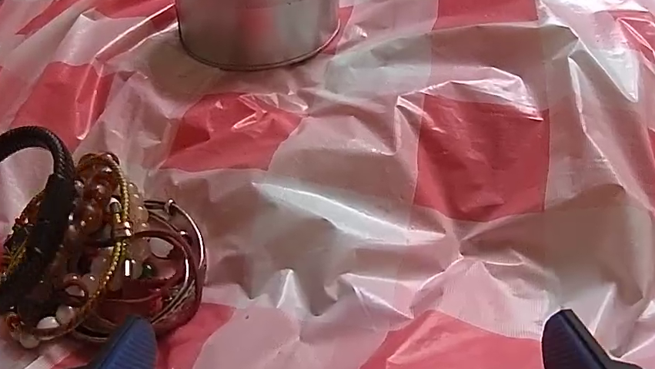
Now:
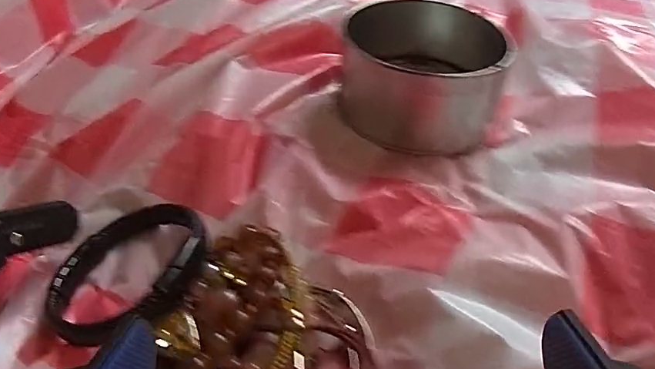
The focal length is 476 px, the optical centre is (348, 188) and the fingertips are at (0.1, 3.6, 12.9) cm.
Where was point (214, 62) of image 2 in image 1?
[64, 20]
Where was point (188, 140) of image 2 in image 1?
[37, 90]
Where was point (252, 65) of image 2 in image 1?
[99, 16]
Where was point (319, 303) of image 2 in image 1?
[152, 215]
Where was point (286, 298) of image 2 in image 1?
[118, 212]
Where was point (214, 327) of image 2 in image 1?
[56, 250]
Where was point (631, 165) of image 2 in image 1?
[471, 47]
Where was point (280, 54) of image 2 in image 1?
[126, 2]
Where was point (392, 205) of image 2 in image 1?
[223, 115]
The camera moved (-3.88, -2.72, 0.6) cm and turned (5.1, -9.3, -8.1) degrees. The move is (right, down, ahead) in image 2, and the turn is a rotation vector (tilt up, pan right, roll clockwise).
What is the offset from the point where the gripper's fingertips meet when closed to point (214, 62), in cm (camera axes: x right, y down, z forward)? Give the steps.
In image 1: (64, 20)
Lens distortion: too large to triangulate
Depth ≈ 27.5 cm
Right of the camera ≈ -8.1 cm
Down from the camera ≈ -7.6 cm
Offset = (right, down, depth) - fingertips = (-8.1, -7.6, 27.5) - (0.1, 3.6, 12.9) = (-8.2, -11.2, 14.6) cm
Would closing now pinch that exact spot? no
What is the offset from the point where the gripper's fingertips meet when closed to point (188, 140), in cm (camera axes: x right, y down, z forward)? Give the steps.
In image 1: (37, 90)
Lens distortion: too large to triangulate
Depth ≈ 23.9 cm
Right of the camera ≈ -8.4 cm
Down from the camera ≈ -2.5 cm
Offset = (right, down, depth) - fingertips = (-8.4, -2.5, 23.9) - (0.1, 3.6, 12.9) = (-8.5, -6.1, 11.0) cm
Would closing now pinch that exact spot? no
